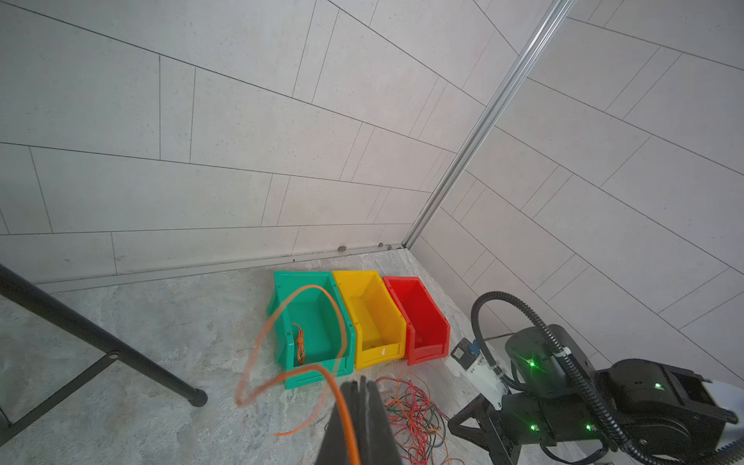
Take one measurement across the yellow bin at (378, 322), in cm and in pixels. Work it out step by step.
Actual span ≈ 18.1 cm
Edges: (363, 271), (384, 361)
Span in the image = √((384 - 363)² + (361 - 271)²) = 92 px
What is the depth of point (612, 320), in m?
0.573
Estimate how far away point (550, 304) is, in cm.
65.4
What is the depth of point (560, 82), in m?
0.606
